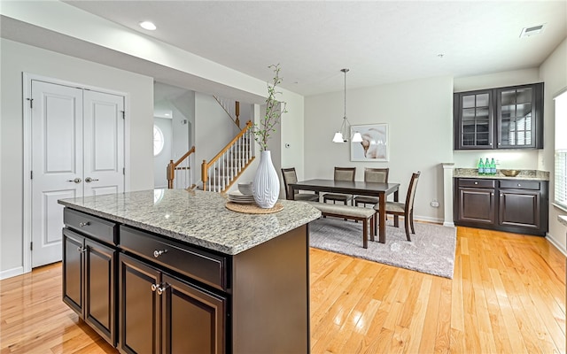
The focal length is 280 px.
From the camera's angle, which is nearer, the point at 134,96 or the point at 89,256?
the point at 89,256

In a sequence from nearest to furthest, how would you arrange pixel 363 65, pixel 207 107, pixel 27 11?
pixel 27 11, pixel 363 65, pixel 207 107

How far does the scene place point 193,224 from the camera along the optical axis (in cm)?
133

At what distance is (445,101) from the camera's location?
4953 millimetres

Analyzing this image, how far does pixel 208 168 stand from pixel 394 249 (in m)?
3.76

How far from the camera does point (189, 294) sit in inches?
47.0

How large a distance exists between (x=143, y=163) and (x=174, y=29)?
6.11 ft

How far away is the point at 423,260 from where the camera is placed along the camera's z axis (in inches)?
123

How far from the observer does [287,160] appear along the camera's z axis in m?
6.10

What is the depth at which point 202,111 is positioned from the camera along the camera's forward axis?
271 inches

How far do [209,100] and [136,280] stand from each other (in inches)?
243

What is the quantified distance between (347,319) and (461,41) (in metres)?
3.56

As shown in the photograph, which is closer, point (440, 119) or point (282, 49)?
point (282, 49)

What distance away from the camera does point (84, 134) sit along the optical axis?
3359mm

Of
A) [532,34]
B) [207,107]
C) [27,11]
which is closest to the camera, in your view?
[27,11]

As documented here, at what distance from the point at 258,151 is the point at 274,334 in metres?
5.11

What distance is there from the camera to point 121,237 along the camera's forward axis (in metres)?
1.52

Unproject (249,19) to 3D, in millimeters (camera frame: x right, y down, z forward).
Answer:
(-360, -1660, 2939)

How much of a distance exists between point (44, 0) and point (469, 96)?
574 centimetres

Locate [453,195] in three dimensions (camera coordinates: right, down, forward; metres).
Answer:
(2.95, 0.32, 4.84)

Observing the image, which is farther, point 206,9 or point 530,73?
point 530,73

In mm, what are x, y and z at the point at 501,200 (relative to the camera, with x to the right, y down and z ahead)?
(3417, 367, 4355)

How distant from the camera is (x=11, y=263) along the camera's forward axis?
2.85m
